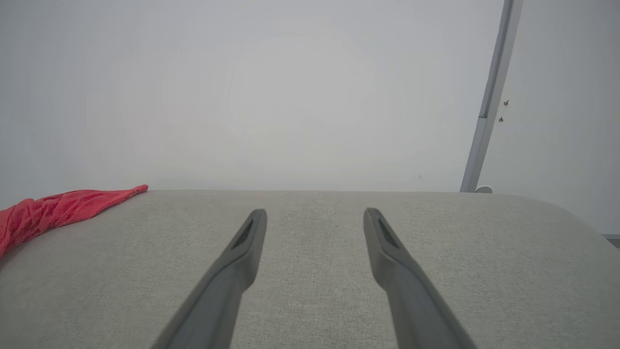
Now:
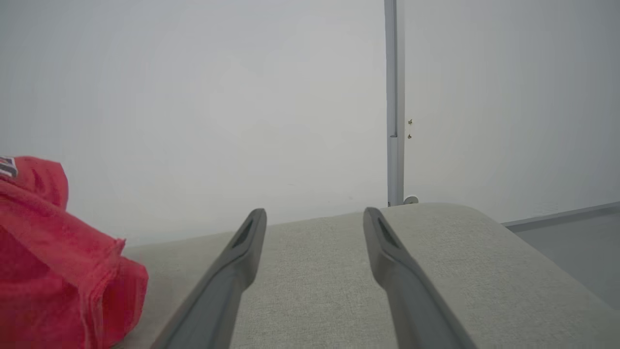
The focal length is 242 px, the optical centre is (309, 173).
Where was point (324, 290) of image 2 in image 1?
hidden
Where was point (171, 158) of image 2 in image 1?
[250, 110]
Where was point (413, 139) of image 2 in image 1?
[504, 123]
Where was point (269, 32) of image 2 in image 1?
out of view
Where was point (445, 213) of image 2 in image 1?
[537, 209]
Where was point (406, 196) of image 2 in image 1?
[479, 184]
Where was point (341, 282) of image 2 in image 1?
[420, 256]
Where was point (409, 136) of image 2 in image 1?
[500, 119]
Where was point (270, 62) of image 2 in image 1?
[364, 18]
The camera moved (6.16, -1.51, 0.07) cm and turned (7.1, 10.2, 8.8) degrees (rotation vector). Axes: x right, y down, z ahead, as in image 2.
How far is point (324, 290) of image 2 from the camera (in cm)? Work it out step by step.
In image 1: hidden, so can't triangulate
Depth: about 30.1 cm
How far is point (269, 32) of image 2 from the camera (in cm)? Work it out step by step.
In image 1: out of view, so can't triangulate
Depth: about 50.8 cm
